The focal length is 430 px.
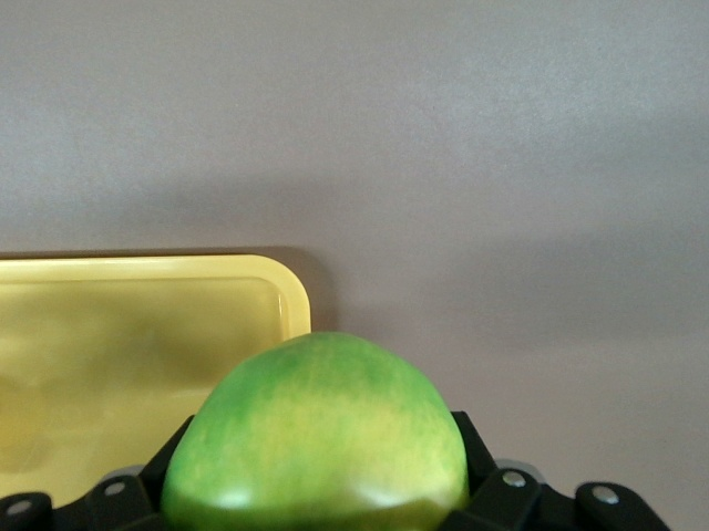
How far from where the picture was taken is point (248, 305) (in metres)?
0.302

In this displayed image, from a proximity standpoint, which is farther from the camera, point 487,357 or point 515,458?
point 515,458

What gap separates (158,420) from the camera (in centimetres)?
32.6

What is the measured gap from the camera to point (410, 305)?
308 millimetres

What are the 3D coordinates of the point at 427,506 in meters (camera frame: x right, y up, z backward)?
(0.016, -0.055, -0.098)

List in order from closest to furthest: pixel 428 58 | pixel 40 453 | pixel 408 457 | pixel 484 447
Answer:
pixel 408 457 < pixel 484 447 < pixel 428 58 < pixel 40 453

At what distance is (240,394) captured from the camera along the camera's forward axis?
4.40 inches

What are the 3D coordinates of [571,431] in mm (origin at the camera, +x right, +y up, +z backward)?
(170, -131, -339)

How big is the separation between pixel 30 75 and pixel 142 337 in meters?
0.183

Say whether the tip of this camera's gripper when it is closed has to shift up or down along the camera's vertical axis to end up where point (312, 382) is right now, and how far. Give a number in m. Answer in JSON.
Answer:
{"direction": "up", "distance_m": 0.030}

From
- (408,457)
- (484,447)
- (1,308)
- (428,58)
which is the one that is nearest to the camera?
(408,457)

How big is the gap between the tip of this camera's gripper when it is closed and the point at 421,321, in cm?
16.0

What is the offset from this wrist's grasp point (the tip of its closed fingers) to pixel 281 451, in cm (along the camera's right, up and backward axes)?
(-0.6, 1.7, 6.6)

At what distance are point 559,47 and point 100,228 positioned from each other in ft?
1.057

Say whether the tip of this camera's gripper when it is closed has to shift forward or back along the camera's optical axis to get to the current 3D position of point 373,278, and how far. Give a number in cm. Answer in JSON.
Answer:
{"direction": "forward", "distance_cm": 13.8}

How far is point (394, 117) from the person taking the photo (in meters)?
0.274

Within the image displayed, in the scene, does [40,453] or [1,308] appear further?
[40,453]

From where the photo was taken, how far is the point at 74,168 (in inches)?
11.04

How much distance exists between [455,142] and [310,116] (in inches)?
3.75

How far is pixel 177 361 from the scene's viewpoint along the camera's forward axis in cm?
31.3

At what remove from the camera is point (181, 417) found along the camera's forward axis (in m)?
0.326

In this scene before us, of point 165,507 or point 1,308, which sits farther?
point 1,308

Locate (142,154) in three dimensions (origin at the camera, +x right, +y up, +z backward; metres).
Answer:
(-0.141, 0.074, -0.279)

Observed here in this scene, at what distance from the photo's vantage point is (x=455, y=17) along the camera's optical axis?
0.259 meters

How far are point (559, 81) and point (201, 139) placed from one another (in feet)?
0.762

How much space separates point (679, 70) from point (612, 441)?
0.902 ft

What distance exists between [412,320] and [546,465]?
0.565 ft
